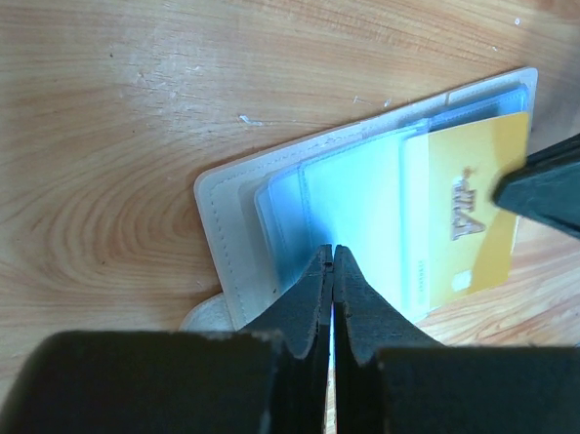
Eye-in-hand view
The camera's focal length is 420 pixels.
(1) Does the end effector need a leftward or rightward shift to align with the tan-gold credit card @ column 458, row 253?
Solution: Right.
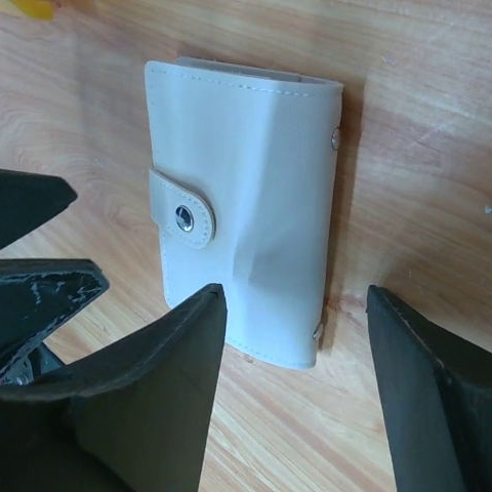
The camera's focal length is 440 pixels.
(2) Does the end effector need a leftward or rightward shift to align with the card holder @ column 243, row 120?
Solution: Left.
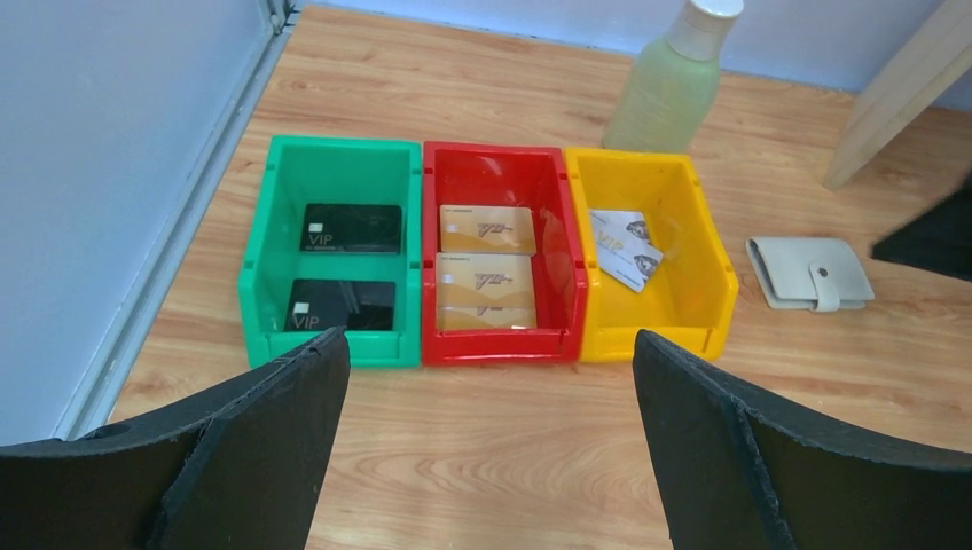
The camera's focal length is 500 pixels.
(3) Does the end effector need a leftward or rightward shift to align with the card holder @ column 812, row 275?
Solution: Right.
